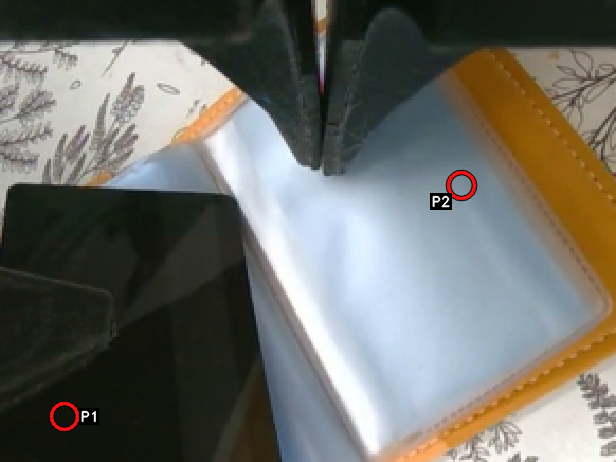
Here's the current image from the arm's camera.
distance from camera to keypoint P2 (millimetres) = 139
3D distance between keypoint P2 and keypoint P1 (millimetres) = 92
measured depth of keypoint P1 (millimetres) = 116
